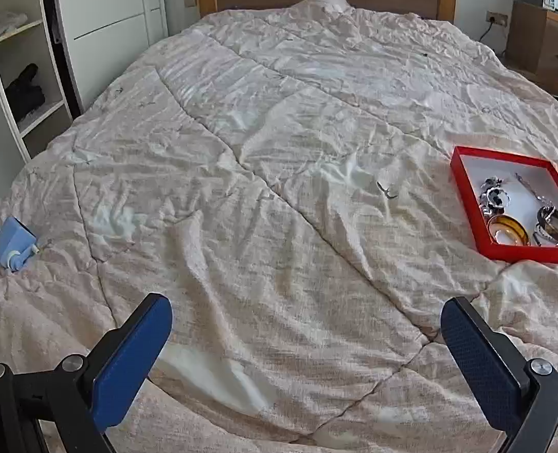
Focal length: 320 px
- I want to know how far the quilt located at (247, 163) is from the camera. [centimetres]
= 48.7
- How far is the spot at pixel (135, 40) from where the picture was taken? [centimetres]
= 135.4
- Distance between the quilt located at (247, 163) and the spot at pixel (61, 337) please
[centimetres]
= 36.2
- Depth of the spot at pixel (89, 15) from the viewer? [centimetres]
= 95.7
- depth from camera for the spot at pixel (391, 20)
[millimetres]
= 1177
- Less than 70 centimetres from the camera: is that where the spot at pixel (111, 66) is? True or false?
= false
